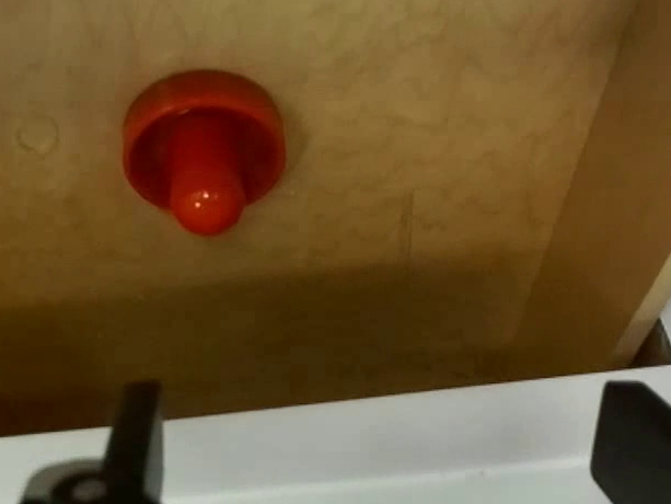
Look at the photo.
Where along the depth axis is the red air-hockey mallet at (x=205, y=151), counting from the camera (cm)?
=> 34.9 centimeters
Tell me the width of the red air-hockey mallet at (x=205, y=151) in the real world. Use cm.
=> 7.5 centimeters
